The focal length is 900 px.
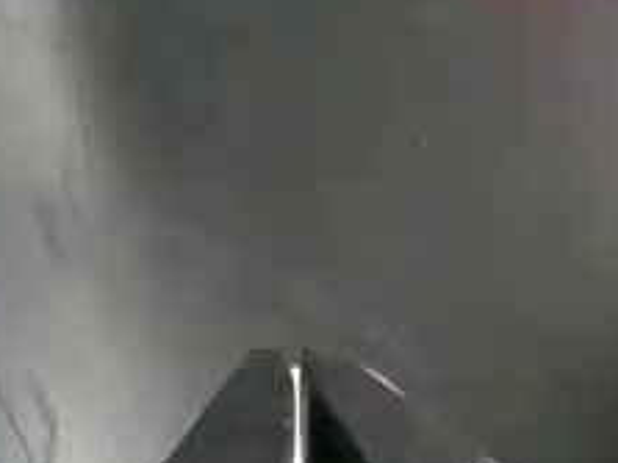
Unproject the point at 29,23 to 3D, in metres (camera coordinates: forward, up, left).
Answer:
(0.218, 0.051, 0.070)

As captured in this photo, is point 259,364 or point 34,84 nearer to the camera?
point 259,364

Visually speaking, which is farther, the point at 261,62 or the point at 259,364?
the point at 261,62

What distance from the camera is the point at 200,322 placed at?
19.2 cm

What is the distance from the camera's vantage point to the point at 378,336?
0.632 ft

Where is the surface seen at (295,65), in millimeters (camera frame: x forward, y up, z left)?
(216, 40, 4)

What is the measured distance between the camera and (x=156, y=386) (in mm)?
187

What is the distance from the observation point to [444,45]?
22.0cm

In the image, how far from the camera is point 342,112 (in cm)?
21.2

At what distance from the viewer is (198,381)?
18.8cm

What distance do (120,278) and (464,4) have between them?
0.106 m

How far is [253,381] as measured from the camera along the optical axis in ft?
0.309

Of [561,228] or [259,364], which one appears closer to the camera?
[259,364]

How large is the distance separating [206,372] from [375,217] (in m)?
0.051

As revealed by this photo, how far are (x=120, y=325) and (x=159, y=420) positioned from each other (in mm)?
22

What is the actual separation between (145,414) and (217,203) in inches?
1.95

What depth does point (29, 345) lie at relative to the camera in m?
0.189

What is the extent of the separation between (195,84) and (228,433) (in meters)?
0.145

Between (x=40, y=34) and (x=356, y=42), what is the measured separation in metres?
0.077

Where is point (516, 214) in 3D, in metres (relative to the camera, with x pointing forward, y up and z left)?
(0.204, 0.004, -0.045)

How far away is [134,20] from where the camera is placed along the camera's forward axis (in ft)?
0.720

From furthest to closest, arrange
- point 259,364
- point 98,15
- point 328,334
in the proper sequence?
point 98,15 > point 328,334 > point 259,364

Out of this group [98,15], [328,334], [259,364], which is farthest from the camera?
[98,15]
